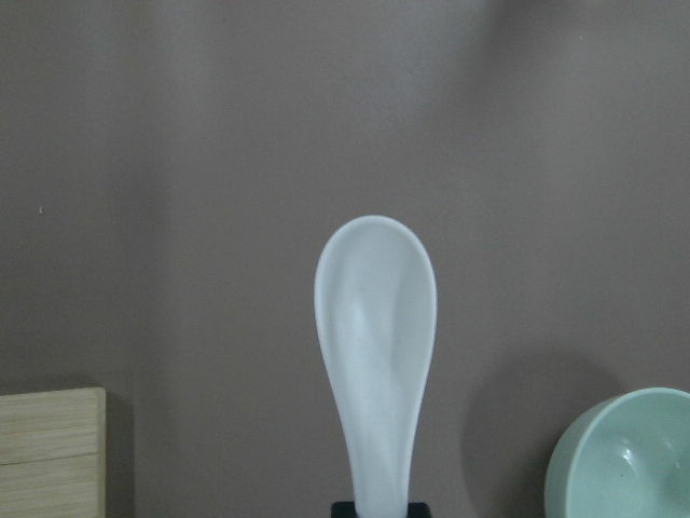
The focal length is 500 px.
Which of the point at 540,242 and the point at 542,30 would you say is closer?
the point at 540,242

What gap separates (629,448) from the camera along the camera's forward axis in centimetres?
31.9

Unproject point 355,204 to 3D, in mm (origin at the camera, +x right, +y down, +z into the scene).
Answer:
(6, -39, 336)

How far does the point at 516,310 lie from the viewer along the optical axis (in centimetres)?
34.0

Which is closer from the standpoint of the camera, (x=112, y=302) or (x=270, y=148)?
(x=112, y=302)

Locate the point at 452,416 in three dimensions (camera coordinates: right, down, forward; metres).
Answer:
(0.066, 0.096, 0.312)

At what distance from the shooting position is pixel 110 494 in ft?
0.87

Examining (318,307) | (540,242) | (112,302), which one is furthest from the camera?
(540,242)

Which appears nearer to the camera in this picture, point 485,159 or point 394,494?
point 394,494

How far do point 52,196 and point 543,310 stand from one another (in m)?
0.32

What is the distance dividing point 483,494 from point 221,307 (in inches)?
7.67

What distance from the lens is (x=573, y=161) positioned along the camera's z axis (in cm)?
38.2

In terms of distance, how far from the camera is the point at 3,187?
0.964 feet

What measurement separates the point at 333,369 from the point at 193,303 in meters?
0.17

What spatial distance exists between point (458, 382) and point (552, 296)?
3.70 inches

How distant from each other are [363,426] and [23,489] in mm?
203

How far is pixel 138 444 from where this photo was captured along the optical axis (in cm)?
27.4

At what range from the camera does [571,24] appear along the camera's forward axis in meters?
0.42

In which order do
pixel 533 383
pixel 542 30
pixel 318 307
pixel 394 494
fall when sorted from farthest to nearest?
pixel 542 30
pixel 533 383
pixel 318 307
pixel 394 494

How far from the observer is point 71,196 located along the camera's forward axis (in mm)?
300

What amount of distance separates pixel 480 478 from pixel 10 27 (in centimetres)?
41.1

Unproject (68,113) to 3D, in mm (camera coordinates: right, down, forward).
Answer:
(-173, -93, 313)

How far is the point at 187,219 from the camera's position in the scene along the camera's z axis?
0.31 meters
